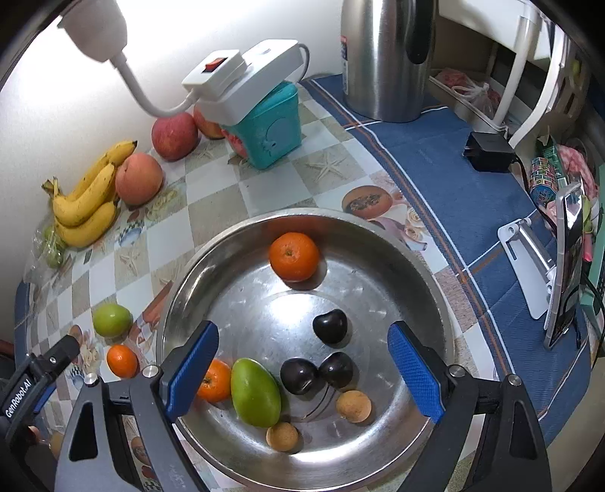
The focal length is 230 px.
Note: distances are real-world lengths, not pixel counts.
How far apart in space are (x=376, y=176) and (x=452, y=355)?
18.8 cm

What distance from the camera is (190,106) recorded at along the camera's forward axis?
0.14m

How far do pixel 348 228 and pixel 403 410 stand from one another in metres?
0.15

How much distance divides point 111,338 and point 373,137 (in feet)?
1.36

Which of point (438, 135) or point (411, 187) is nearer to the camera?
point (411, 187)

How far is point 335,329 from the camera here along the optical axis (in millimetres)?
164

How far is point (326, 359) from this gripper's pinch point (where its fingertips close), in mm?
50

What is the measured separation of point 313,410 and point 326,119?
33.8 centimetres

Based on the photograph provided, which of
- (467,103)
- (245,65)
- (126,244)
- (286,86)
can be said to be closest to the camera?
(245,65)

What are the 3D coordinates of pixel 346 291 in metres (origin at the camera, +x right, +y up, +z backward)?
(0.038, -0.027, -0.192)

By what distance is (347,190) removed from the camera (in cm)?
22.8

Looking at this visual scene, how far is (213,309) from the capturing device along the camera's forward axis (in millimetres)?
197

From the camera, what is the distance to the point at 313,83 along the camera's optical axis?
32.5cm

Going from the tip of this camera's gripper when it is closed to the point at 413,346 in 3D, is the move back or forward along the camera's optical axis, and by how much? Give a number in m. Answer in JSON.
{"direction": "back", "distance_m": 0.044}

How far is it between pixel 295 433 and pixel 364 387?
0.07m

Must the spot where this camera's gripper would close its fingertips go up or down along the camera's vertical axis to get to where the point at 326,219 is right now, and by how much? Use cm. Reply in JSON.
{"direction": "up", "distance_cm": 6.9}

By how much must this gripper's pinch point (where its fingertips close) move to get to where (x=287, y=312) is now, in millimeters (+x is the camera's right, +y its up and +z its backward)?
(-13, -8, -63)

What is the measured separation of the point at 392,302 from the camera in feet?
0.59

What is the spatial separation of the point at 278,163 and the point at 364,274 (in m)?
0.16

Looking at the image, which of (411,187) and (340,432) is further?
(411,187)

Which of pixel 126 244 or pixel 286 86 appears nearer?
pixel 286 86

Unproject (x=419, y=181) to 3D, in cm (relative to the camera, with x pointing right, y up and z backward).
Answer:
(13.1, 8.7, -22.3)

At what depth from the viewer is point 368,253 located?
18.4 cm

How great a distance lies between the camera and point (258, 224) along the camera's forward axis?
0.620ft

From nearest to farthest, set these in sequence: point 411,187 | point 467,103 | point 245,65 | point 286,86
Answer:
point 245,65 < point 286,86 < point 411,187 < point 467,103

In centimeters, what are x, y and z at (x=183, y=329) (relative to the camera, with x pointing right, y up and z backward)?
(-10.4, -6.1, -17.9)

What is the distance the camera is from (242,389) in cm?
14.2
